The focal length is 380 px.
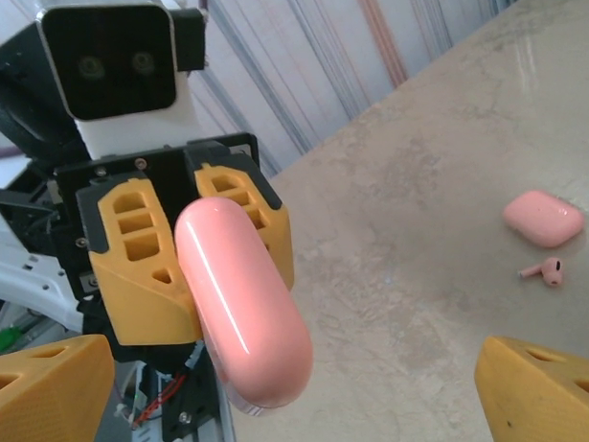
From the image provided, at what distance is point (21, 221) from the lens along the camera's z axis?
266 mm

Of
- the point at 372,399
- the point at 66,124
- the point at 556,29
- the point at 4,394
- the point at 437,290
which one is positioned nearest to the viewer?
the point at 4,394

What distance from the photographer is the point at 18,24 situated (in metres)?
0.518

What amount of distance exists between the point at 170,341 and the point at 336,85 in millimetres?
658

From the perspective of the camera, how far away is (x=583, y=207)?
0.340m

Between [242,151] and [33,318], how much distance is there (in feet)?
2.696

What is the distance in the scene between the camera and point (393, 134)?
571mm

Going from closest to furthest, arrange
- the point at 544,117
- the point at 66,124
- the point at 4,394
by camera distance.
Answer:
the point at 4,394, the point at 66,124, the point at 544,117

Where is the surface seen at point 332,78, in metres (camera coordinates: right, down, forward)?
(0.070, -0.261, 0.687)

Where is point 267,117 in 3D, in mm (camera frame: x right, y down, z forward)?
(-49, -189, 687)

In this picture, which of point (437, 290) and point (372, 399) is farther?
point (437, 290)

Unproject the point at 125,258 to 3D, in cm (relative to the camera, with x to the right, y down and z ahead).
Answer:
(-5.3, 1.2, 11.7)

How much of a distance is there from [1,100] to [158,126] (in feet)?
0.326

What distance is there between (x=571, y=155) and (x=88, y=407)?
457 millimetres

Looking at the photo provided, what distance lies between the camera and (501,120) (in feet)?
1.543

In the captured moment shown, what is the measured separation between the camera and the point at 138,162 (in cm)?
15.9

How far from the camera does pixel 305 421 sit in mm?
342

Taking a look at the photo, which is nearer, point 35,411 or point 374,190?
point 35,411

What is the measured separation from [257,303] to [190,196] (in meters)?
0.098

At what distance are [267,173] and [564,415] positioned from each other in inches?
27.37

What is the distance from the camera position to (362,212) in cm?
49.0

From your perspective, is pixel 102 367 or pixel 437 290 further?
pixel 437 290

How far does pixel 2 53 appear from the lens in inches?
7.39
